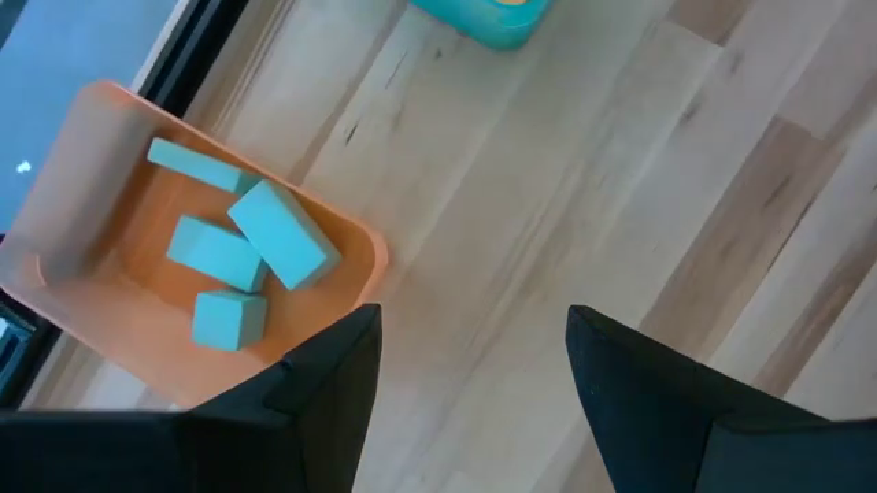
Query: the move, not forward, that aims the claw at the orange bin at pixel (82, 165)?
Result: left 21.4 cm and up 1.6 cm
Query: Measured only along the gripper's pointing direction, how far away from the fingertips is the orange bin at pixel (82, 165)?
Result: around 15.3 cm
